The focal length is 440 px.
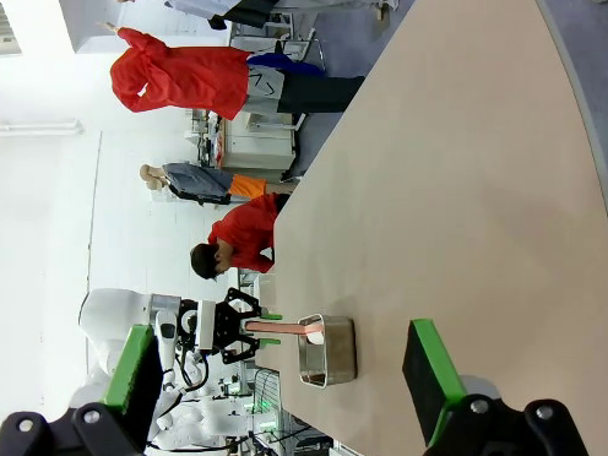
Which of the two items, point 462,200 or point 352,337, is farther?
point 352,337

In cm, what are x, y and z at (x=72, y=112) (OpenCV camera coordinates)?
(-273.7, -136.7, 465.5)

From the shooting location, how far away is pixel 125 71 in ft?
7.87

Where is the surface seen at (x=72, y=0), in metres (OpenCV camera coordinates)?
(-2.188, -2.158, 3.430)

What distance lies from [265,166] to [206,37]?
1.60 meters

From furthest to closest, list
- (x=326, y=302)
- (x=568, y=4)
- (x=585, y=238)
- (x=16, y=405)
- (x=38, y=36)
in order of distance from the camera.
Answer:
(x=16, y=405) → (x=38, y=36) → (x=568, y=4) → (x=326, y=302) → (x=585, y=238)

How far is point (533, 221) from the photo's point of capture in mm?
338

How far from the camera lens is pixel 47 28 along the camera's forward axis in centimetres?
339.1

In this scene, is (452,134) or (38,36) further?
(38,36)

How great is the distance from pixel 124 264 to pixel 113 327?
14.167 ft

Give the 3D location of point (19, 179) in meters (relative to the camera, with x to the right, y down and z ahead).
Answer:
(-3.324, -0.551, 4.427)

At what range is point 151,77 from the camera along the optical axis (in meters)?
2.48

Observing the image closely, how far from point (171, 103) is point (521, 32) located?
257.4cm

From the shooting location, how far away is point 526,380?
0.33 metres

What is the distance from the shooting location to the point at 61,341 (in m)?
4.13

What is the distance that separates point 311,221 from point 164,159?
183.79 inches

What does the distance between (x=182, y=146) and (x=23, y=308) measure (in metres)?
2.75

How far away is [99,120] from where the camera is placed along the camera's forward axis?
489.6 centimetres

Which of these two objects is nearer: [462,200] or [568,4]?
[462,200]

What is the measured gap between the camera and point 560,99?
303 mm

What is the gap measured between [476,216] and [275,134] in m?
4.49

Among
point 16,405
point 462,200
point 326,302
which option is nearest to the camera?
point 462,200

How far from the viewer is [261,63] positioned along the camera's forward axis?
9.142ft
